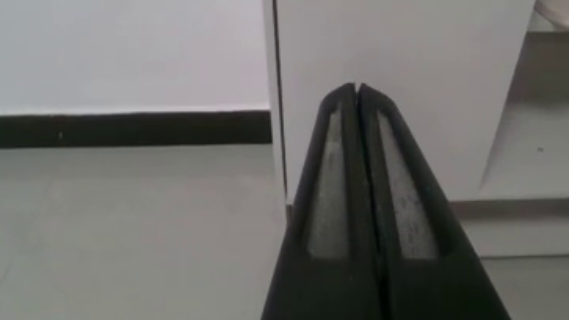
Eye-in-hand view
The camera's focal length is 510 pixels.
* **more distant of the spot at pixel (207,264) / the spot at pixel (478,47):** the spot at pixel (207,264)
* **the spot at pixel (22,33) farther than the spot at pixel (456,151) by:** 186 millimetres
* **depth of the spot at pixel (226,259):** 735 millimetres
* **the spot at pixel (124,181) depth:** 831 millimetres
